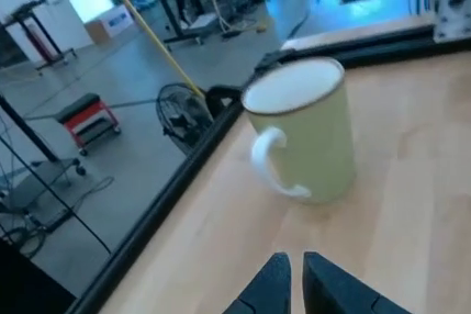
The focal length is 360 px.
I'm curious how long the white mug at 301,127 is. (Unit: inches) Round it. 5 inches
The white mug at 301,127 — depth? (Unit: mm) 300 millimetres
